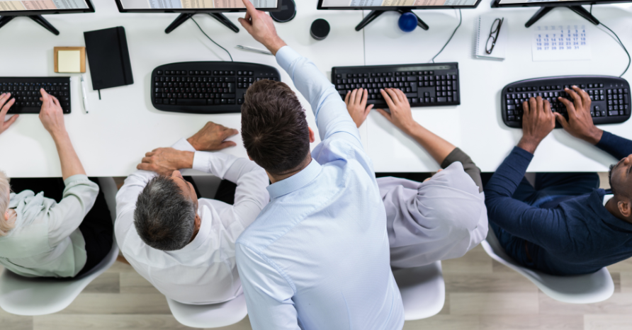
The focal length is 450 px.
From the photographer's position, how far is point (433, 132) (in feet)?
5.82

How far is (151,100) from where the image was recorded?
1.75 metres

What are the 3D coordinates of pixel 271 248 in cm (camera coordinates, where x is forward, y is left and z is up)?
(122, 12, -22)

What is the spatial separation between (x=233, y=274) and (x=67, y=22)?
3.95 feet

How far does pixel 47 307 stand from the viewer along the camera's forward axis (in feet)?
5.46

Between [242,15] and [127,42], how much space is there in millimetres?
471

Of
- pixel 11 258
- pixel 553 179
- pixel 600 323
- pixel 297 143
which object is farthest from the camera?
pixel 600 323

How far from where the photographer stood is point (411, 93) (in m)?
1.75

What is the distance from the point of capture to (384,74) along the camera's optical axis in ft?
5.77

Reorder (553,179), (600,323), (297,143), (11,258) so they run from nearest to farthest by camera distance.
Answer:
(297,143) < (11,258) < (553,179) < (600,323)

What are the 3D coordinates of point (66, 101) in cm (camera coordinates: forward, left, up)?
(174, 97, 25)

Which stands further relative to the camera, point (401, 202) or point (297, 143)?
point (401, 202)

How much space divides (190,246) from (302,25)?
948 mm

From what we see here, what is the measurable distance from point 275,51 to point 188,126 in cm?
46

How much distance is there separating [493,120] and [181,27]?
1300mm

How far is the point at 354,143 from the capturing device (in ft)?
4.52

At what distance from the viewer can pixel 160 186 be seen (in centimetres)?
142

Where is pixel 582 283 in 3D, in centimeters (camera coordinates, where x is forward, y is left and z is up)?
(172, -100, -45)

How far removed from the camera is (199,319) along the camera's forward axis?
5.36 feet

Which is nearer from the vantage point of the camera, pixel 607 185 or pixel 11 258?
pixel 11 258

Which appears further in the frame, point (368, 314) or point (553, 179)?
point (553, 179)

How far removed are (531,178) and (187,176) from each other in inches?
61.0

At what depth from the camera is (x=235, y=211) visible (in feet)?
5.25
